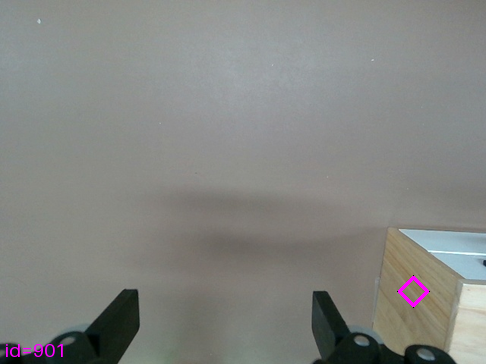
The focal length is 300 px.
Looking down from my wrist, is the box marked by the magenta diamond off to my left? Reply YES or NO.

NO

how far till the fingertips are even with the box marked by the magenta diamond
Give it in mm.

275 mm

